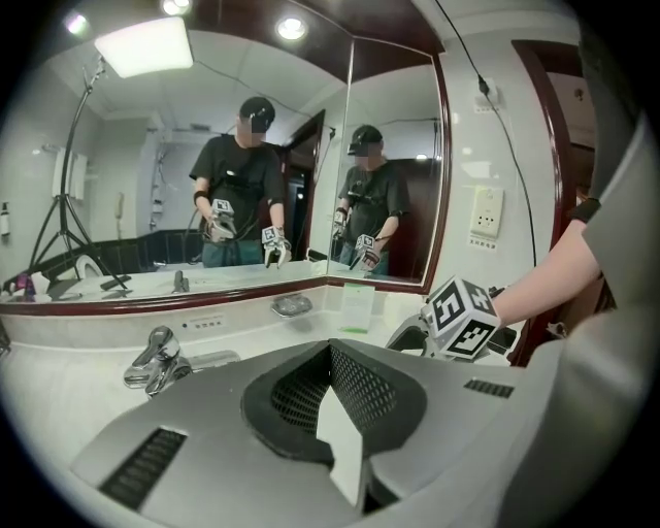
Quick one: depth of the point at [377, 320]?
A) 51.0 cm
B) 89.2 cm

A

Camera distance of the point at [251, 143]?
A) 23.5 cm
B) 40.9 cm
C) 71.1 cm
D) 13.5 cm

C

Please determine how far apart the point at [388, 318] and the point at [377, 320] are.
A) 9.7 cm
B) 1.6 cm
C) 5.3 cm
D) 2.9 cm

C

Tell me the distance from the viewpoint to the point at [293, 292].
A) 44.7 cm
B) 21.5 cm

A

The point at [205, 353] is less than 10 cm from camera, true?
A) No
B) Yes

A

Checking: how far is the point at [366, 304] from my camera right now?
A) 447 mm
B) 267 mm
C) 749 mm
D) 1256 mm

A

